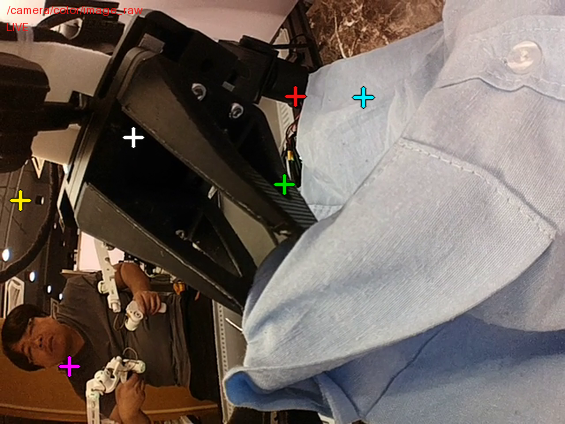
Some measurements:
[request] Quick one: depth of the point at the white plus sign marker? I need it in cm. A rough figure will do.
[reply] 10 cm
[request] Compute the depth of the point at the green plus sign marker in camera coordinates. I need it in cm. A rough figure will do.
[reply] 10 cm
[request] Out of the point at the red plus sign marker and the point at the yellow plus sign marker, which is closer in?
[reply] The point at the red plus sign marker
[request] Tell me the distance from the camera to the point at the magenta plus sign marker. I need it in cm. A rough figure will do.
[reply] 77 cm
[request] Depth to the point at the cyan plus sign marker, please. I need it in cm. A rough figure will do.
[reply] 31 cm
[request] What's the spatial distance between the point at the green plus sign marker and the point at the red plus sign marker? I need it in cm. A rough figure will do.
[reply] 35 cm
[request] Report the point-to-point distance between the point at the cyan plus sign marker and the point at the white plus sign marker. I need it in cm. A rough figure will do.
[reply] 27 cm
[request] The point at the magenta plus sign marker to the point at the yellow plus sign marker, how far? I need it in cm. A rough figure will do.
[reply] 381 cm
